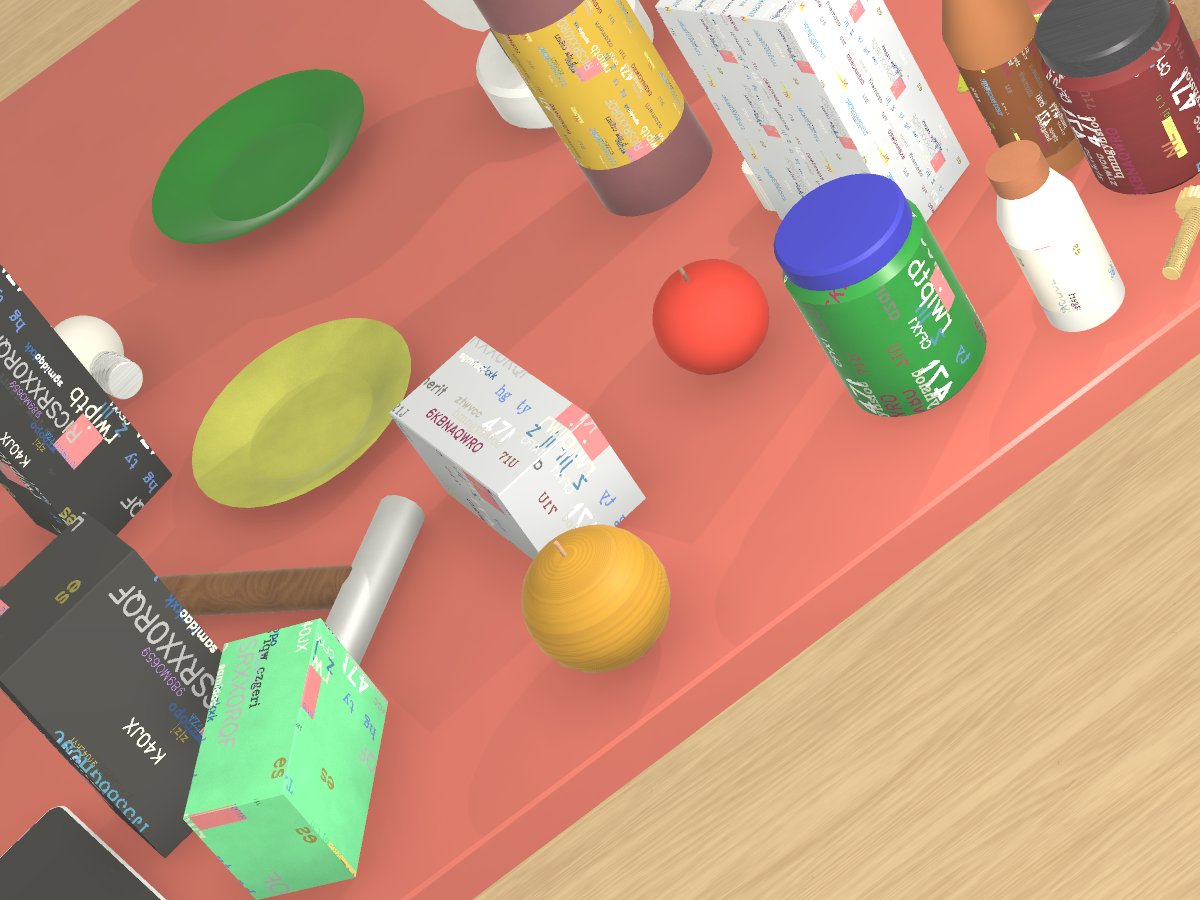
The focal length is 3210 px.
closer to viewer the plate near <301, 412> vs pixel <255, 659>: pixel <255, 659>
estimated depth of pixel <706, 29>: 175 centimetres
the plate near <301, 412> to the jar near <879, 295> straight line: 45 centimetres
spatial distance pixel <706, 29> to the box near <514, 449>: 25 centimetres
the box near <514, 449> camera distance: 172 centimetres
distance pixel <960, 525> to pixel <583, 730>: 22 centimetres
estimated depth of the jar near <879, 295>: 164 centimetres
